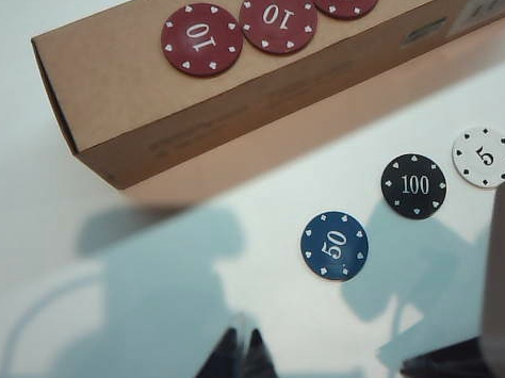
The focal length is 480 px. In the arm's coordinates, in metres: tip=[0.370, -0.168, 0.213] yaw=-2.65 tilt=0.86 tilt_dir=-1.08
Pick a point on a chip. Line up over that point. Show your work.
Chip: at (335, 245)
Where the gripper would land: (265, 340)
Error right in the image ≈ 0.038 m
Error up in the image ≈ 0.052 m
Image right, in the arm's axes = (cos(yaw), sin(yaw)) = (cos(-2.65), sin(-2.65)) = (-0.882, -0.472)
Image up, in the arm's axes = (-sin(yaw), cos(yaw)) = (0.472, -0.882)
Move = error right · image right + error up · image up = 0.038 · (-0.882, -0.472) + 0.052 · (0.472, -0.882) = (-0.009, -0.064) m
Target = tip + move = (0.370, -0.168) + (-0.009, -0.064) = (0.361, -0.232) m
Length of the move = √((-0.009)² + (-0.064)²) = 0.065 m
Already lined up (within 0.02 m)? 0.065 ≥ 0.02, so no
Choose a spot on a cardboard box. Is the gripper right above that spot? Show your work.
Cardboard box: at (135, 117)
Where the gripper would land: (265, 340)
Error right in the image ≈ -0.061 m
Error up in the image ≈ 0.095 m
Image right, in the arm's axes = (cos(yaw), sin(yaw)) = (cos(-2.65), sin(-2.65)) = (-0.882, -0.472)
Image up, in the arm's axes = (-sin(yaw), cos(yaw)) = (0.472, -0.882)
Move = error right · image right + error up · image up = -0.061 · (-0.882, -0.472) + 0.095 · (0.472, -0.882) = (0.099, -0.055) m
Target = tip + move = (0.370, -0.168) + (0.099, -0.055) = (0.469, -0.223) m
Length of the move = √(0.099² + (-0.055)²) = 0.113 m
Lined up (within 0.02 m)? 0.113 ≥ 0.02, so no
